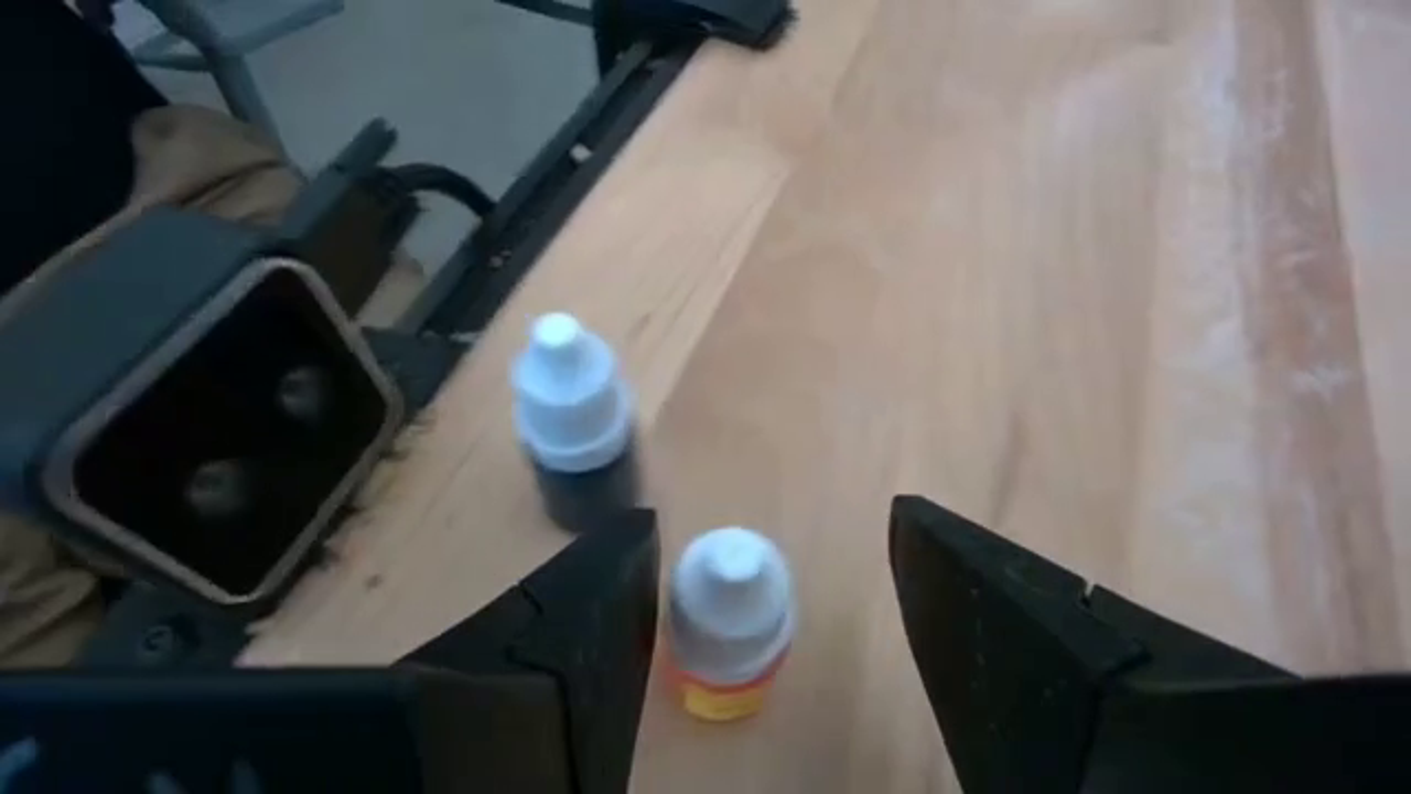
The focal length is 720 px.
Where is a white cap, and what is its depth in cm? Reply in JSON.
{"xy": [569, 389], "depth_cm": 10.0}
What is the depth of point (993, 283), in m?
0.169
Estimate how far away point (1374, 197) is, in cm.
19.1
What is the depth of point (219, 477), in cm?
10.0
